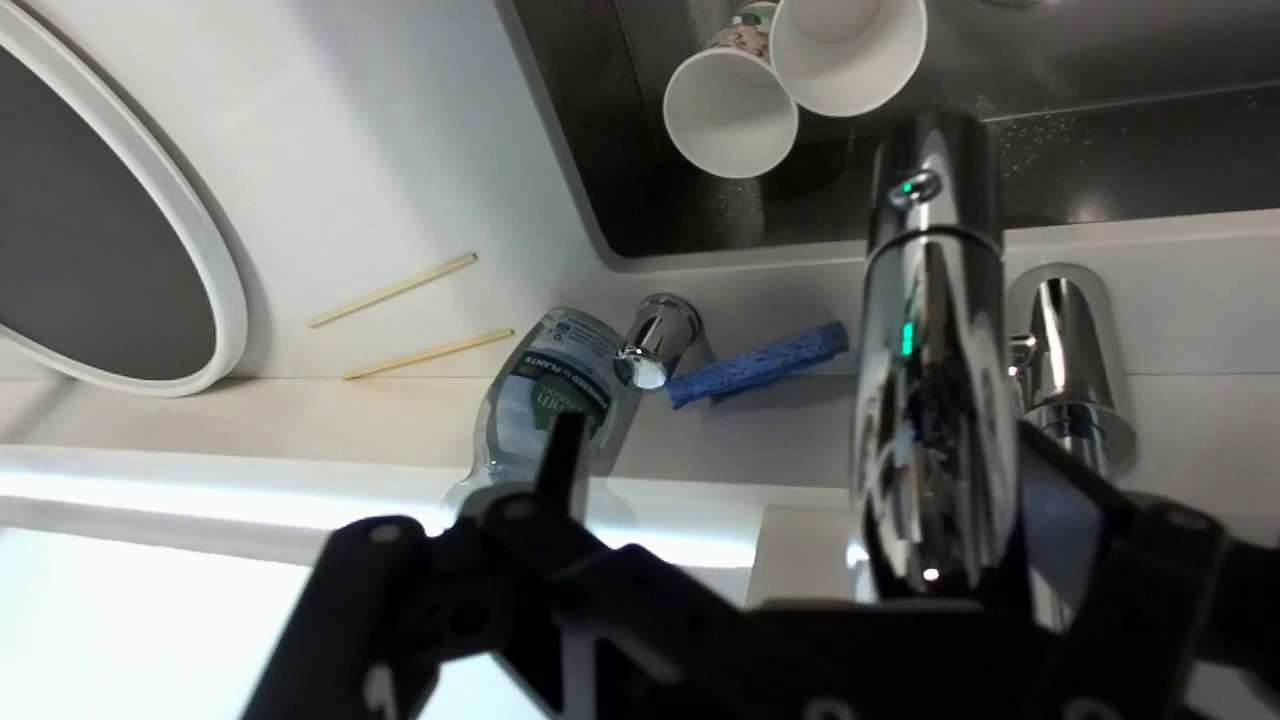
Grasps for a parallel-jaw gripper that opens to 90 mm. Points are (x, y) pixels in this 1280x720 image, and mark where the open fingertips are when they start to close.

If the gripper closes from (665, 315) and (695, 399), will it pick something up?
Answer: Yes

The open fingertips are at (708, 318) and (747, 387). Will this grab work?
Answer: Yes

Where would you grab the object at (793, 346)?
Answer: [[723, 308], [739, 391]]

